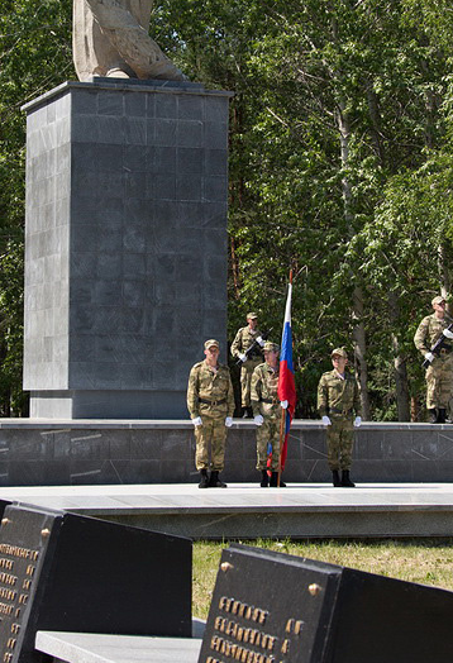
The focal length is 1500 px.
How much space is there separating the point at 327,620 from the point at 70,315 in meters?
14.7

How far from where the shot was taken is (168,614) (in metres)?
4.91

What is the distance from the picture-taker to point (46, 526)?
4732 mm

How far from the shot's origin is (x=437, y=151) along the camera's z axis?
28.6 metres

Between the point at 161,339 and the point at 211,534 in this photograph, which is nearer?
the point at 211,534

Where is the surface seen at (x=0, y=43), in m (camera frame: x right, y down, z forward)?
(-4.75, -6.06, 31.19)

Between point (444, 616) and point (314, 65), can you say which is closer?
point (444, 616)

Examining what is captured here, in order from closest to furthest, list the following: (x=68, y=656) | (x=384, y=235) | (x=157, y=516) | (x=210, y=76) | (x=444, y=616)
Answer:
(x=444, y=616) < (x=68, y=656) < (x=157, y=516) < (x=384, y=235) < (x=210, y=76)

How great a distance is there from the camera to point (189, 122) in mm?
18280

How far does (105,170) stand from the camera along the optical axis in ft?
58.6

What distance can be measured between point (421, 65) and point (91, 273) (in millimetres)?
15298

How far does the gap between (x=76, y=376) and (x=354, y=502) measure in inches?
208

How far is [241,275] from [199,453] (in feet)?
59.6

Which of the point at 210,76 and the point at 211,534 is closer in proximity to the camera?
the point at 211,534

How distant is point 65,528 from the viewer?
4663 millimetres

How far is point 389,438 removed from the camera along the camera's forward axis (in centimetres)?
1793

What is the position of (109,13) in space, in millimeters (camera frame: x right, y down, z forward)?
(-1449, -3942, 18383)

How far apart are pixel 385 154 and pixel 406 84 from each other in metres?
2.70

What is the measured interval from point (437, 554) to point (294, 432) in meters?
5.36

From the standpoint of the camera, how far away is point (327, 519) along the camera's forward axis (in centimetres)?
1287

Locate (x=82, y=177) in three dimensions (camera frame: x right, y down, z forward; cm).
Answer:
(-171, -183, 1772)

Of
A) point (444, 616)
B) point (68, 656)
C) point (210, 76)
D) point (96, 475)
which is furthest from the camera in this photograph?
point (210, 76)

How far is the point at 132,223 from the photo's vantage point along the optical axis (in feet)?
58.8
